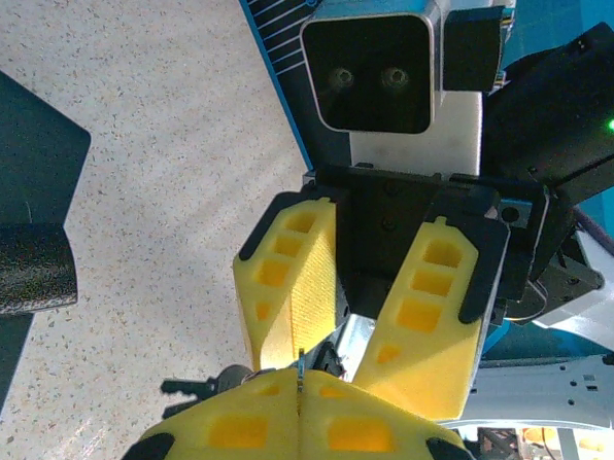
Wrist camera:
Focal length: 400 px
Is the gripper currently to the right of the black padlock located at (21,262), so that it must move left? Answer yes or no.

yes

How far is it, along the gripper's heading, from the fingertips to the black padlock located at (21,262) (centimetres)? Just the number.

4.8

